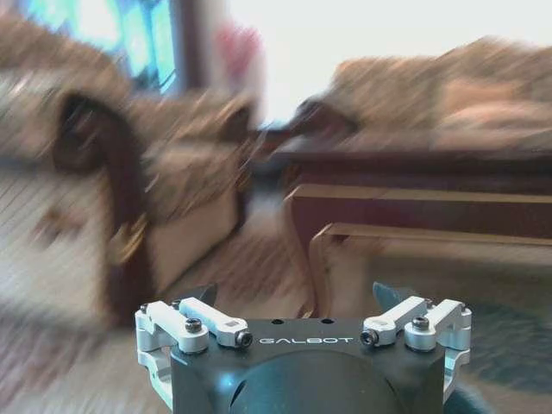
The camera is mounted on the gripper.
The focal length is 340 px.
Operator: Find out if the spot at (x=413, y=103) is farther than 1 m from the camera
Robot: Yes.
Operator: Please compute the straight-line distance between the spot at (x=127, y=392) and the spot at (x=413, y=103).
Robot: 2.33 m.
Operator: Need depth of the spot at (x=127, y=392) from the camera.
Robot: 0.76 m.
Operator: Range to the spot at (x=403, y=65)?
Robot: 2.34 m.
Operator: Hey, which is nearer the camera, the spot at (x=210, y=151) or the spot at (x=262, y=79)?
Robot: The spot at (x=210, y=151).
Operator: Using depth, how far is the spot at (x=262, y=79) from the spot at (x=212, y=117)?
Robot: 1.58 m.
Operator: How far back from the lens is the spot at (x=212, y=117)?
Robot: 1.48 m.
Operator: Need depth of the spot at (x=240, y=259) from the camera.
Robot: 1.45 m.
